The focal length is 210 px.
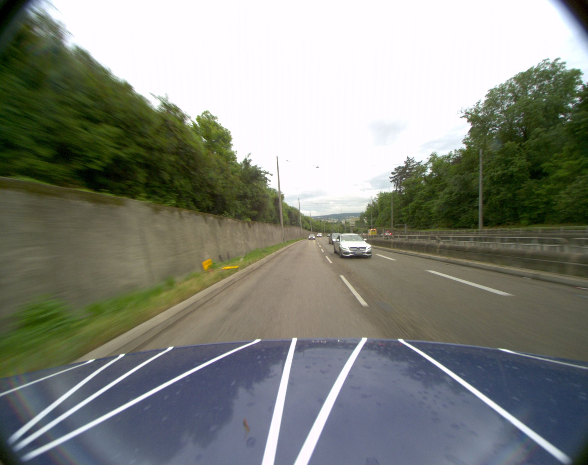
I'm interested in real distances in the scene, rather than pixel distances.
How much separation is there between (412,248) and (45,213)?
1538 cm

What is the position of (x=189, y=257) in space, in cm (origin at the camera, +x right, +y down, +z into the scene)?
(-358, 76, 703)

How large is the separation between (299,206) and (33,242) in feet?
195

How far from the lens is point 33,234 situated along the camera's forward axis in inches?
122

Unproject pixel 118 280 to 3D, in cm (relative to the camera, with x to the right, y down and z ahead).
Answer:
(-367, 96, 430)

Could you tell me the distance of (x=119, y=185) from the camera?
7.14 meters

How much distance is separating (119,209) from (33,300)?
2.21 m

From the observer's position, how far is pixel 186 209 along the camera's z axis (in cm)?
1033

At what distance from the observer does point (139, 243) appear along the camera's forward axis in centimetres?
502

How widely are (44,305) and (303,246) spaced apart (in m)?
22.8

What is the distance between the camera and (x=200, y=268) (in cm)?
742

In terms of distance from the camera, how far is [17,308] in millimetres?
2812

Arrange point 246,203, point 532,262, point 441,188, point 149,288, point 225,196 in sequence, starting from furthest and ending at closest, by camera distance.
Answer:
point 441,188 > point 246,203 > point 225,196 > point 532,262 > point 149,288

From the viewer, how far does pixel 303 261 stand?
39.9ft

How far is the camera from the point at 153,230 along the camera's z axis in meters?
5.49

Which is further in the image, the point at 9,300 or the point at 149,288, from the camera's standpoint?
the point at 149,288

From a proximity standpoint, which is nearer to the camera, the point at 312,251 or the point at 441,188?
the point at 312,251

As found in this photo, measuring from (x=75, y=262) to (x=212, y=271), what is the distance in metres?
4.50

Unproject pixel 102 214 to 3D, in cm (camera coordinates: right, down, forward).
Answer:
(-391, -41, 420)

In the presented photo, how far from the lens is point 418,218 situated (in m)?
45.6

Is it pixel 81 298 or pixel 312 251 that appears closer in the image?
pixel 81 298

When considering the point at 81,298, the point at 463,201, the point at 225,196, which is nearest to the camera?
the point at 81,298

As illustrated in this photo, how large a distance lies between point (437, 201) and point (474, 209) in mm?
6531
